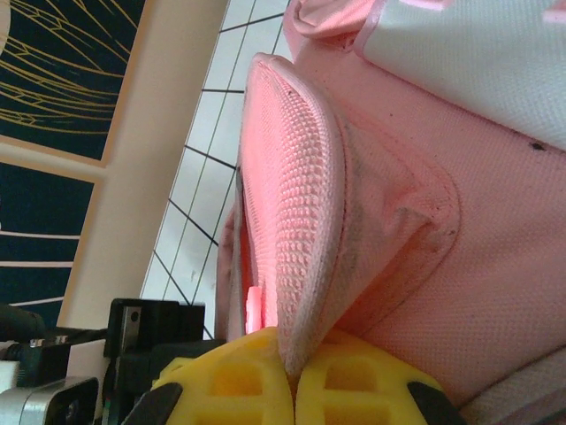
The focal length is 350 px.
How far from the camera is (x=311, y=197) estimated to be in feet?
0.244

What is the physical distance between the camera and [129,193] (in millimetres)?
664

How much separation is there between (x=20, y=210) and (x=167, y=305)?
51.5cm

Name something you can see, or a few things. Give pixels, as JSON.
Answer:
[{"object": "bag", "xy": [478, 266]}]

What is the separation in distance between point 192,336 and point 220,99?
15.24 inches

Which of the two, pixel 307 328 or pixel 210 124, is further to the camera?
pixel 210 124

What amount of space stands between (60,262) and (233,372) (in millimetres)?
701

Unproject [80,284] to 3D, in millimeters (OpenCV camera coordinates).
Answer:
(-392, 133, 672)

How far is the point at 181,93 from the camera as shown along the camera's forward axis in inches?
25.84

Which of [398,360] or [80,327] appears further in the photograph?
[80,327]

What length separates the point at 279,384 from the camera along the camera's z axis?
0.206 feet

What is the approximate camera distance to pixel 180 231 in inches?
22.01

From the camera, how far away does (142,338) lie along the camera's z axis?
0.735 ft

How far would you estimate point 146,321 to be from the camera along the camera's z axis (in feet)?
0.747

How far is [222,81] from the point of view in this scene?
540 mm

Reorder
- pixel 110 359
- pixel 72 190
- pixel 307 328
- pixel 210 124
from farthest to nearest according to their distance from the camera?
pixel 72 190, pixel 210 124, pixel 110 359, pixel 307 328

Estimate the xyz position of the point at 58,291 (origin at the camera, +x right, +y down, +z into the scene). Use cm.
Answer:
(-42.5, 14.3, 65.6)
